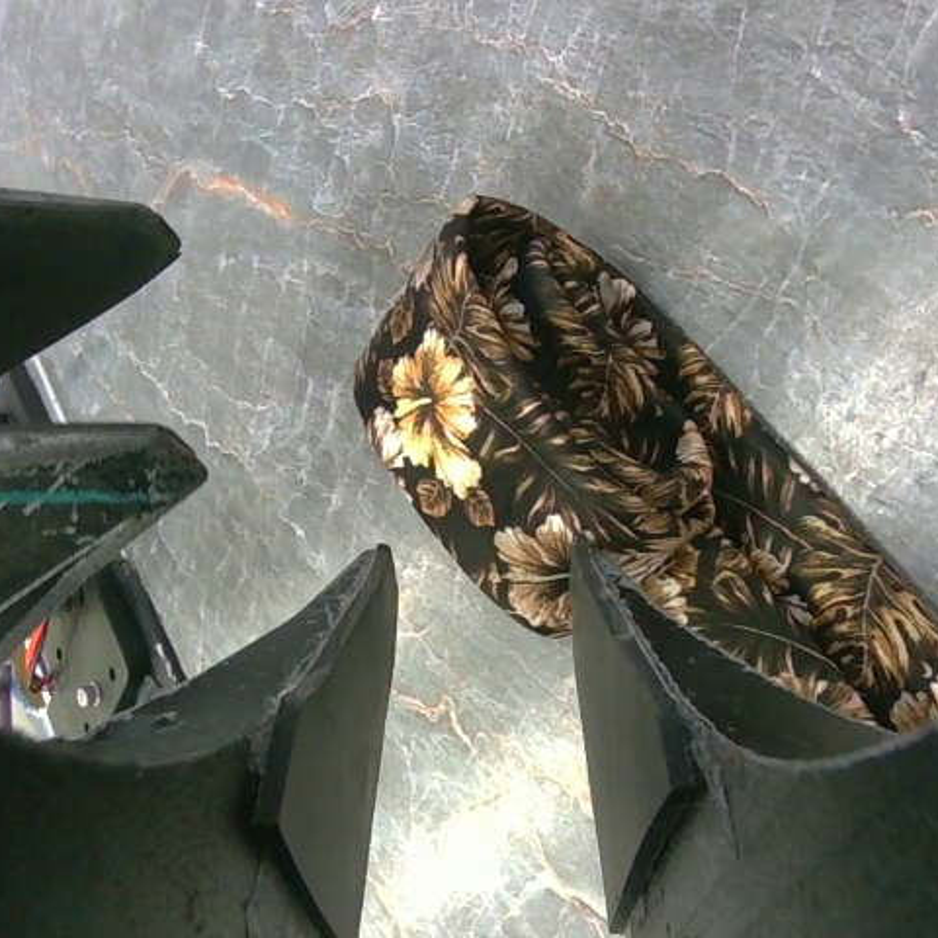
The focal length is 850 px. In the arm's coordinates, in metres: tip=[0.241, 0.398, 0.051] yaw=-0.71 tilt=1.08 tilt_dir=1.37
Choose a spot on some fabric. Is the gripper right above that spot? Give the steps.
Fabric: pixel (559, 421)
Where the gripper would land: (510, 562)
Error right in the picture ≈ 0.010 m
Error up in the picture ≈ 0.026 m
Picture right, in the arm's axes = (cos(yaw), sin(yaw)) = (cos(-0.71), sin(-0.71)) = (0.758, -0.652)
Picture up, in the arm's axes = (-sin(yaw), cos(yaw)) = (0.652, 0.758)
Move = error right × picture right + error up × picture up = 0.010 × (0.758, -0.652) + 0.026 × (0.652, 0.758) = (0.025, 0.013) m
New position = tip + move = (0.241, 0.398) + (0.025, 0.013) = (0.266, 0.411) m
Length of the move = √(0.025² + 0.013²) = 0.028 m
Lined up (within 0.02 m)? 0.028 ≥ 0.02, so no
